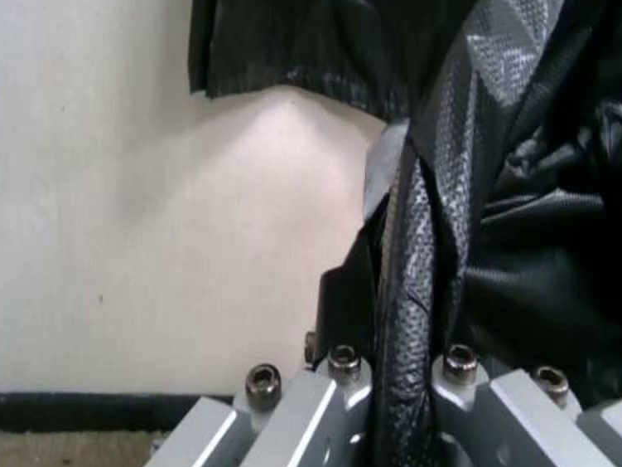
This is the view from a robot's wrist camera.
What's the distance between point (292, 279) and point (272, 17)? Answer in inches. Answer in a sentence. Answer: I'd say 9 inches.
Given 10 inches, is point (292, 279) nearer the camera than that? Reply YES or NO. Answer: NO
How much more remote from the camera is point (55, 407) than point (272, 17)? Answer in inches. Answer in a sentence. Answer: The gap is 7 inches.
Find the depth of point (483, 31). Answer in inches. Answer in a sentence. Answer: It's about 5 inches away.
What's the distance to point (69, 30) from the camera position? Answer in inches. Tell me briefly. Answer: Roughly 12 inches.
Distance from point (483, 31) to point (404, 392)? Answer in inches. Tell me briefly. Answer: ~3 inches
